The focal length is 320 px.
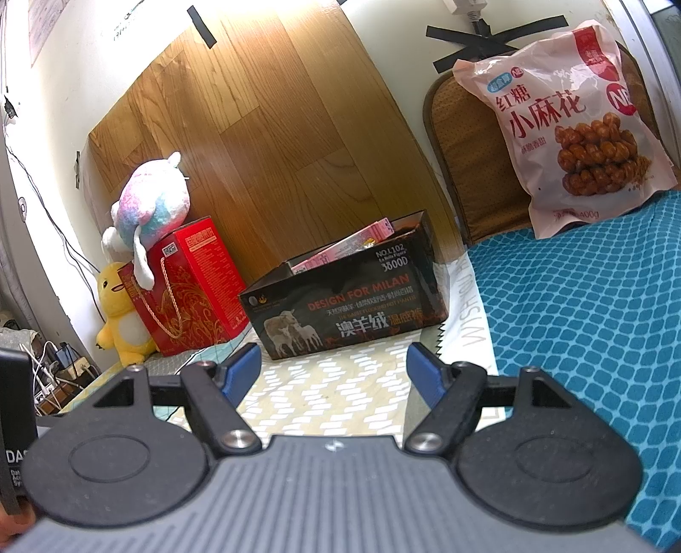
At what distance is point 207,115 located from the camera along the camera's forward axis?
43.3 centimetres

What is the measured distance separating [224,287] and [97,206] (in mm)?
512

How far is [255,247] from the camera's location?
1.652 ft

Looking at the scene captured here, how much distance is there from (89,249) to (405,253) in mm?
954

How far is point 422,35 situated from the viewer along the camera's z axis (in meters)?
0.291

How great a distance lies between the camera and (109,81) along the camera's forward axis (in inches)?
19.34

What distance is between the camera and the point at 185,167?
494 mm

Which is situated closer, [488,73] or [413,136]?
[488,73]

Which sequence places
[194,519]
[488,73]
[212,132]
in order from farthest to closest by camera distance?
[212,132]
[488,73]
[194,519]

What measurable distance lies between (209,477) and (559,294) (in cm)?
24.3

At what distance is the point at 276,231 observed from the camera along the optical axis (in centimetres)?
47.5

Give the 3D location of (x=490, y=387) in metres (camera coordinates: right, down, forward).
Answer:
(0.044, 0.032, 0.078)

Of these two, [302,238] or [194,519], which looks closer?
[194,519]

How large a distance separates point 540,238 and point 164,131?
0.603 metres

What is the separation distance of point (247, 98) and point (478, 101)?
0.311m

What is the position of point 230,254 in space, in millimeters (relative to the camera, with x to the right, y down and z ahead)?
(-181, -35, 534)

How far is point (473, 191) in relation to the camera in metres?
0.343

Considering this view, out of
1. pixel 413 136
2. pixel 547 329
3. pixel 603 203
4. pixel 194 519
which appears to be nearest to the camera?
pixel 194 519

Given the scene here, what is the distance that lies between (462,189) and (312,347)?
24.9cm

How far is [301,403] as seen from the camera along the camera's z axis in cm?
23.9

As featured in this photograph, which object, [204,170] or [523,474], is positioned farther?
[204,170]

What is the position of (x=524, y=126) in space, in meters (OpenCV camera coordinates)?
(0.191, -0.148, 0.251)

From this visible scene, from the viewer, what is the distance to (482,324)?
217 mm
